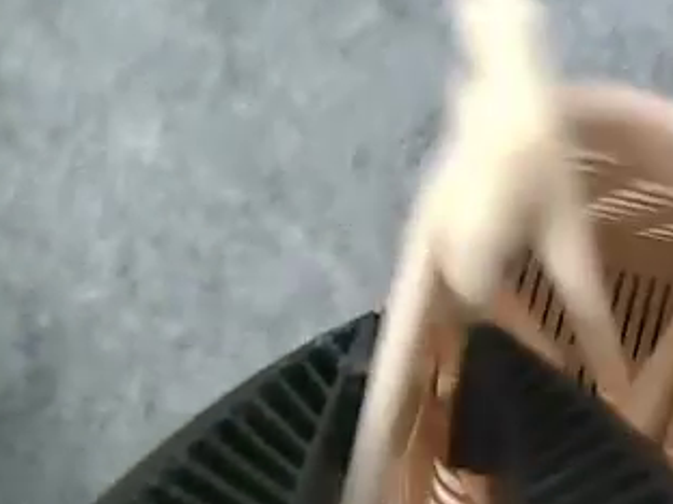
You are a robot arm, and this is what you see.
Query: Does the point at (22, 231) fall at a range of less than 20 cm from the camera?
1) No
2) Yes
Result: 1
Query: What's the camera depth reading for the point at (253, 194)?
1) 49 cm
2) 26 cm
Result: 2
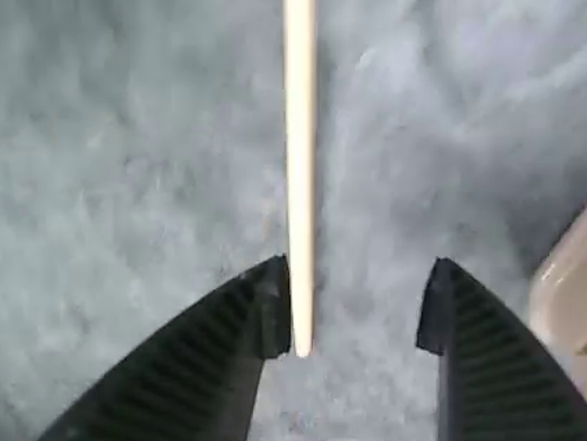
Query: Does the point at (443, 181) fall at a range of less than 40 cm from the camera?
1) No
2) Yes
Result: 2
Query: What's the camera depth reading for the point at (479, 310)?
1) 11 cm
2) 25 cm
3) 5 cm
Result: 1
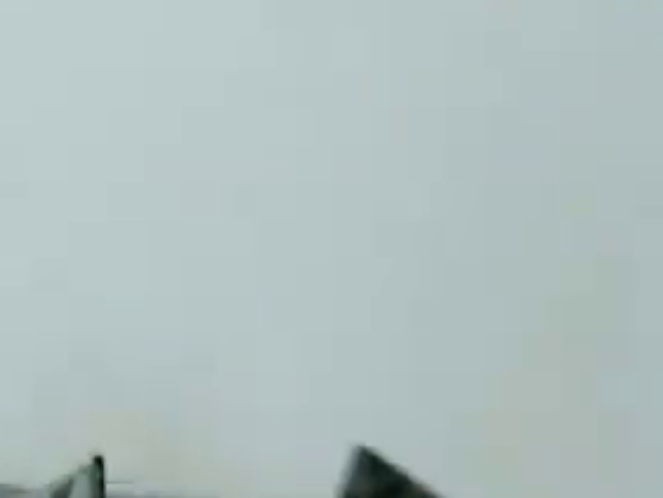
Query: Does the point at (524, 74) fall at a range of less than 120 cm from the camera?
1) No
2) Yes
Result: 2
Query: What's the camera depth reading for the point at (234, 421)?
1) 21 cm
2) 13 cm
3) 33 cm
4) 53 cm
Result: 4
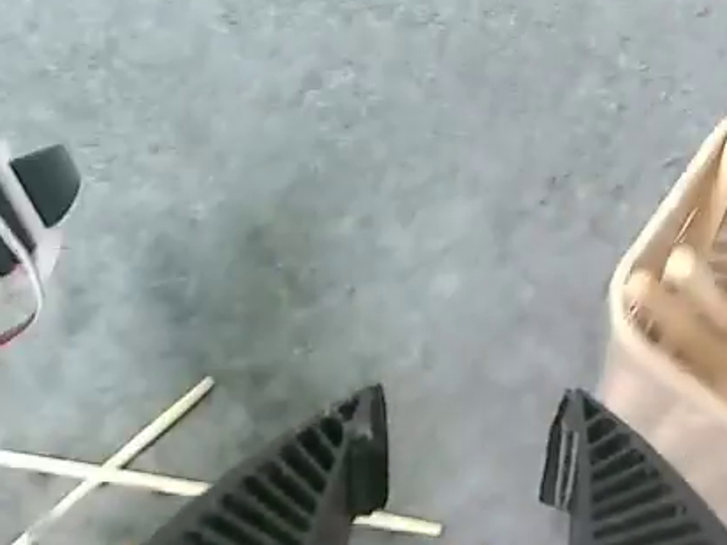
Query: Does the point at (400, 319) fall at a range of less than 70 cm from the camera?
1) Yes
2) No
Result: 1
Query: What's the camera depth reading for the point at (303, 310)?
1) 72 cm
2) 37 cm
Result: 2
